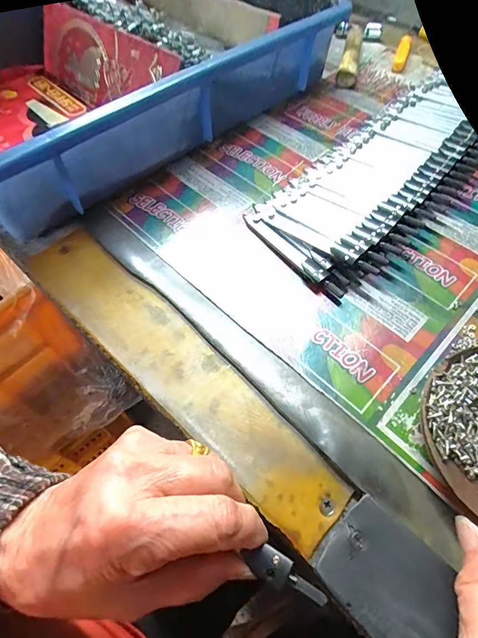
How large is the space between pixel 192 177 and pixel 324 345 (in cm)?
21.1

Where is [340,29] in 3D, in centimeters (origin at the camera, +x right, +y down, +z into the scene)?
(14.0, -39.7, 50.0)

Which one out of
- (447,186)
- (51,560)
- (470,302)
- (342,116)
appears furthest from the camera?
(342,116)

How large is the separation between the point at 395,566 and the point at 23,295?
17.14 inches

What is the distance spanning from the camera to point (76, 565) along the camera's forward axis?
0.137 metres

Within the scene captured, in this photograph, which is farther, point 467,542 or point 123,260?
point 123,260

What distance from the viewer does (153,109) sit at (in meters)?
0.295

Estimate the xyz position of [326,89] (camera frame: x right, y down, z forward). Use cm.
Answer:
(10.6, -27.6, 43.8)

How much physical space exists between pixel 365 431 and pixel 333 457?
25 mm

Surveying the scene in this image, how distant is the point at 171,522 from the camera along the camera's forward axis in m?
0.139

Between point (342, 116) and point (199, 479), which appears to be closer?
point (199, 479)

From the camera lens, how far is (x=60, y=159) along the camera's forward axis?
0.266 meters

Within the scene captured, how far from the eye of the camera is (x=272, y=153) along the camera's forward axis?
366mm

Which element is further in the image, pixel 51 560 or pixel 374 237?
pixel 374 237

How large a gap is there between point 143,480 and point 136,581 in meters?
0.042

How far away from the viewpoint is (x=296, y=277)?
290 millimetres

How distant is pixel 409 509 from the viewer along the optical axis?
20.2 cm

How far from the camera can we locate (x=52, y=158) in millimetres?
260

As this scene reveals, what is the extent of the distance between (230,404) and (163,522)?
9.9cm

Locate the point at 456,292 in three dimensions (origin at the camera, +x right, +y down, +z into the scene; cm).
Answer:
(16.8, -2.1, 28.2)

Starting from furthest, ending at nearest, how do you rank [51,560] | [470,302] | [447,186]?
[447,186]
[470,302]
[51,560]

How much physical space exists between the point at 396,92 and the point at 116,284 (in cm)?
39.8

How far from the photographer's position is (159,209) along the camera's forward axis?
0.327m
